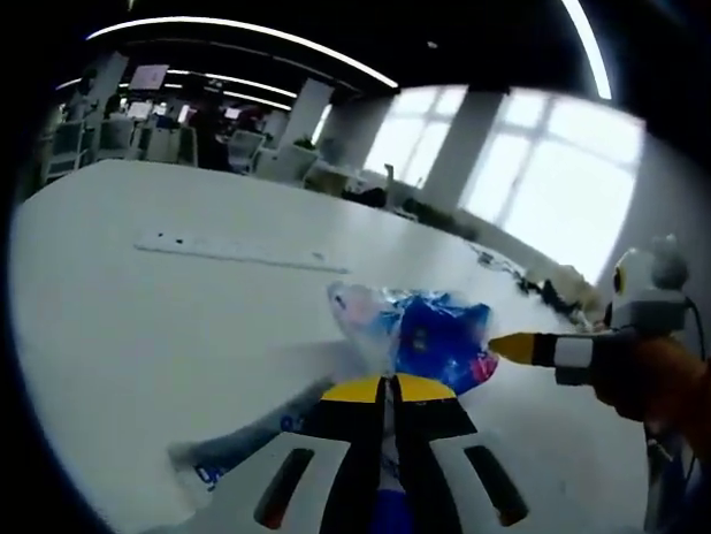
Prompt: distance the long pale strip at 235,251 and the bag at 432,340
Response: Roughly 24.4 centimeters.

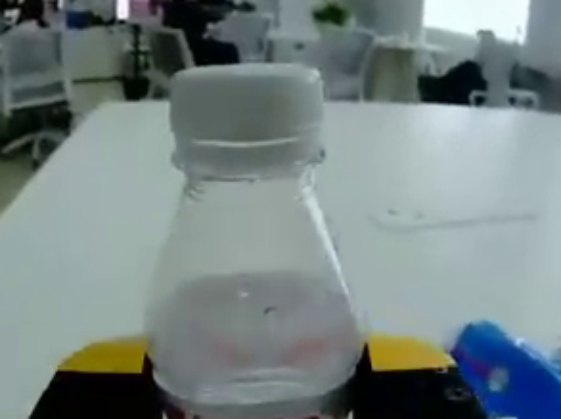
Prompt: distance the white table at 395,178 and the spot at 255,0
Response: Roughly 555.9 centimeters.

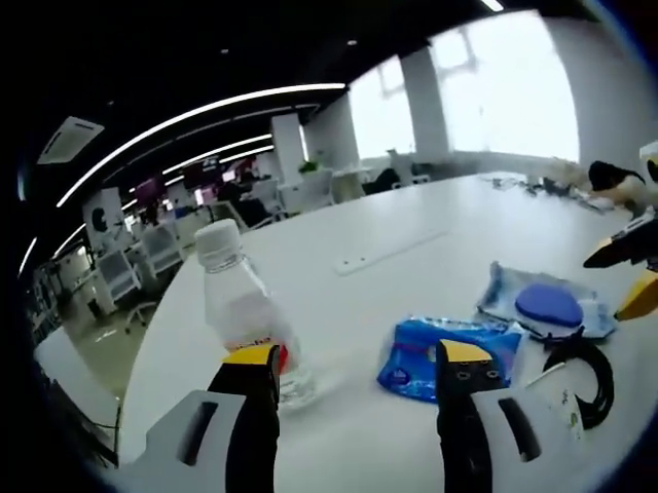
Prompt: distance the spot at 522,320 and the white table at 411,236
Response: Roughly 33.3 centimeters.

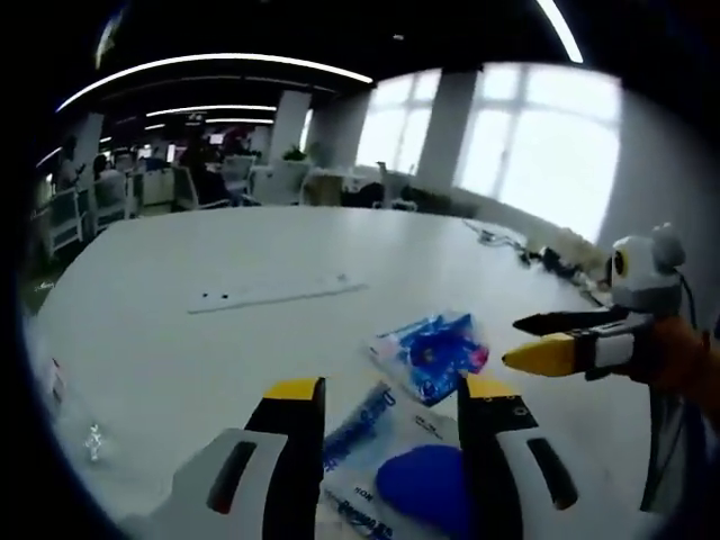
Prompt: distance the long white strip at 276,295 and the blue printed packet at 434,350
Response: Roughly 22.8 centimeters.

